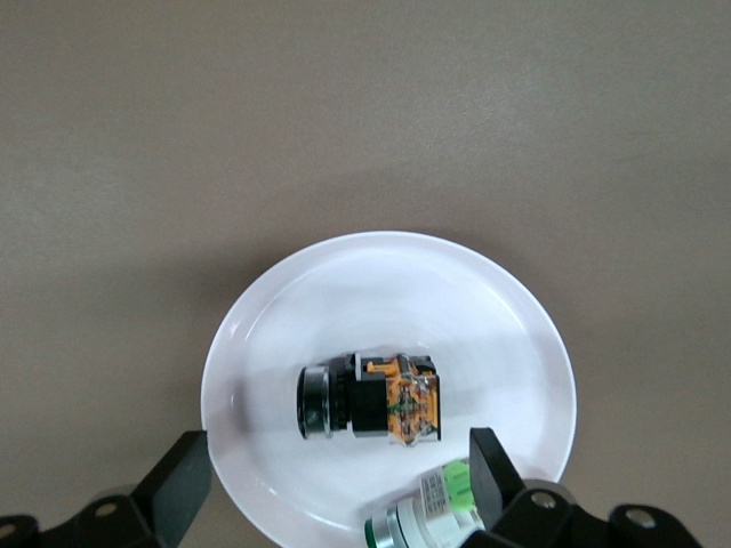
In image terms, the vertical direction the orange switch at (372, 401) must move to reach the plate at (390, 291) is up.
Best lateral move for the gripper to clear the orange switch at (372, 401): left.
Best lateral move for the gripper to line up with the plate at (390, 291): right.
